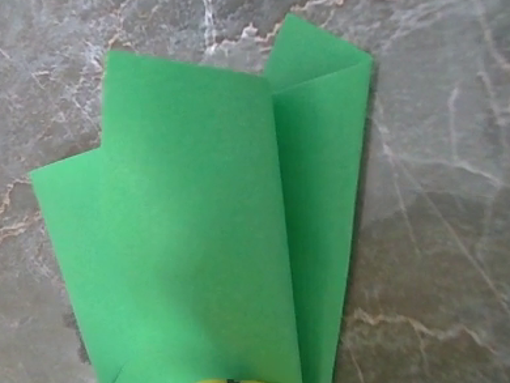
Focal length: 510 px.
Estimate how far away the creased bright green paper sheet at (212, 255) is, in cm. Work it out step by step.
Actual size ≈ 5.4 cm
Endpoints: (197, 67), (222, 378)
Size in the image = √((222 − 197)² + (378 − 67)²) = 312 px
Distance from the camera = focal length × actual size / size in the image = 510 × 5.4 / 312 = 8.8 cm
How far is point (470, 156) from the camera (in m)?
0.070
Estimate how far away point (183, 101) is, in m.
0.082
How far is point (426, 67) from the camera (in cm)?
7.0
